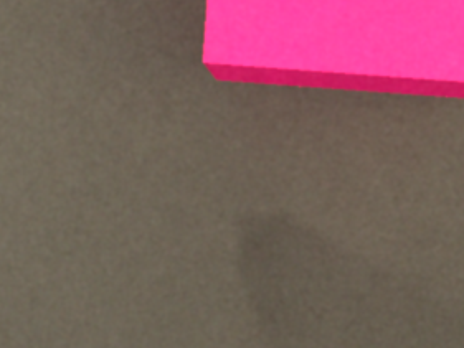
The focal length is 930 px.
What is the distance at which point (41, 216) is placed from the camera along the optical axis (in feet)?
0.714

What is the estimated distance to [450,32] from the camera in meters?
0.171

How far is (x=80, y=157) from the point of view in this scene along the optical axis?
21.7 centimetres

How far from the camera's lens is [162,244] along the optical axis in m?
0.217

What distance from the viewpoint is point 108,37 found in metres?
0.216

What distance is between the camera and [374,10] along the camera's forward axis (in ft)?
0.561

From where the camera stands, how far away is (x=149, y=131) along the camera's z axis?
216 millimetres

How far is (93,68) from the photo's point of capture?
216mm
